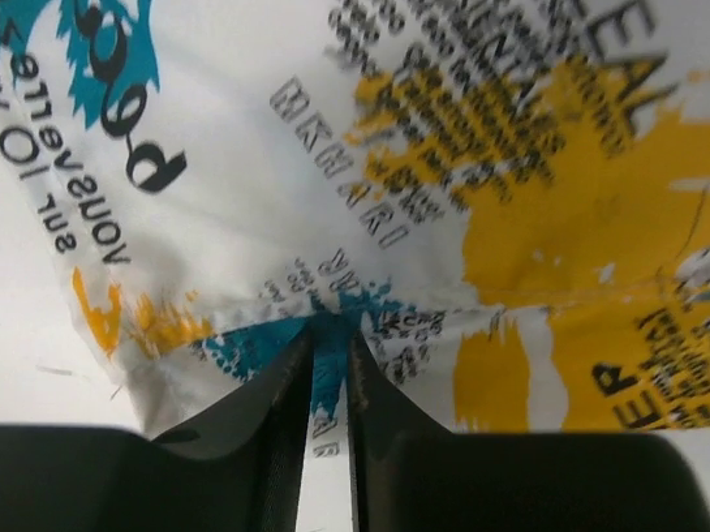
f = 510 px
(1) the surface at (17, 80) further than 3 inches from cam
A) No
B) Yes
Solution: B)
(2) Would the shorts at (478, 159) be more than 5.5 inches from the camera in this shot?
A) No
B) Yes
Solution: A)
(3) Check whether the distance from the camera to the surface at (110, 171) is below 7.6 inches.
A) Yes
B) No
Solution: A)
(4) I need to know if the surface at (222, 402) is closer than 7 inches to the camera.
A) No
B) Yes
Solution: B)
